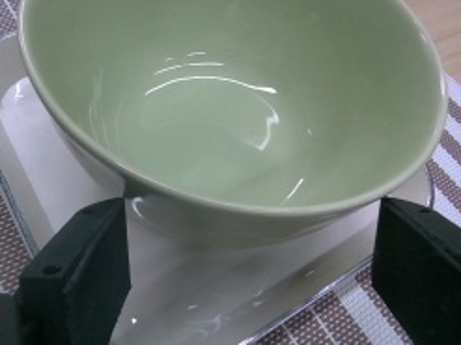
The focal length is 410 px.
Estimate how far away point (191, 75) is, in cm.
17.2
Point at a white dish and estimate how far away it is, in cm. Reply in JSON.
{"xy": [213, 297], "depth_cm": 14.3}
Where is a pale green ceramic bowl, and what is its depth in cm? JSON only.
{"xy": [241, 92], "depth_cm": 17.4}
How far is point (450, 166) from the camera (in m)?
0.197
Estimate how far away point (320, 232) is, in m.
0.164
